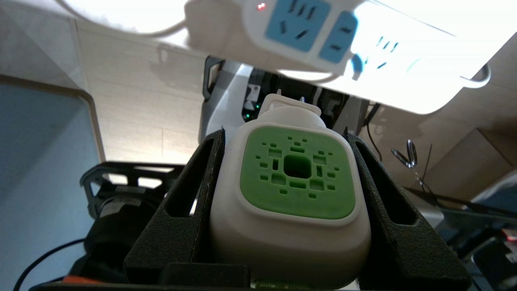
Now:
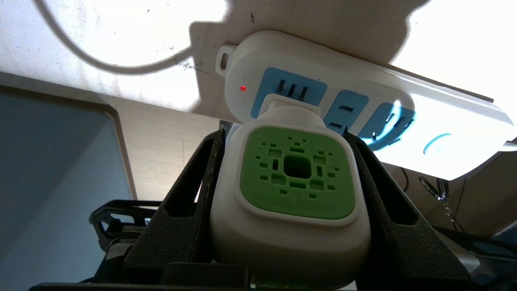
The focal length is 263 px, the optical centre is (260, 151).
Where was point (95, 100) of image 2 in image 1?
[69, 85]
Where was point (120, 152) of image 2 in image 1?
[95, 140]
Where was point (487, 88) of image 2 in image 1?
[453, 27]
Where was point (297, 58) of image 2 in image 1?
out of view
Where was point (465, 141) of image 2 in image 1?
[437, 66]
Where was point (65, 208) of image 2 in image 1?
[36, 196]
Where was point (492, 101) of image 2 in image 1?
[456, 39]
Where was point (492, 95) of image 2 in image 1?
[457, 33]
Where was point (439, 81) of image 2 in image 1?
[416, 17]
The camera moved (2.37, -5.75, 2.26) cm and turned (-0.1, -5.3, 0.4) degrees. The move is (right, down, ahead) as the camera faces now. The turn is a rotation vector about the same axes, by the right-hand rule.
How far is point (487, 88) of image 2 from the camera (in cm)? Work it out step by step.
Match in image 1: (453, 27)
Lens distortion: small
With the camera's turn undone = (453, 27) rotated by (0.1, 5.3, -0.4) degrees = (492, 15)
Disparity in y = 15 − 88 = -73 px
Pixels from centre = 15 − 151 = -136 px
Depth = (focal length × move down − pixels from centre × move ahead) ÷ disparity = (263 × (-5.75) − (-136) × 2.26) ÷ (-73) = (-1512.25 − (-307.36)) ÷ (-73) = -1204.89 ÷ (-73) = 16.5 cm
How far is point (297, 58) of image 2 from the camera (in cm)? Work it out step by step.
Match in image 1: out of view, so can't triangulate
Depth by eye ≈ 12.8 cm
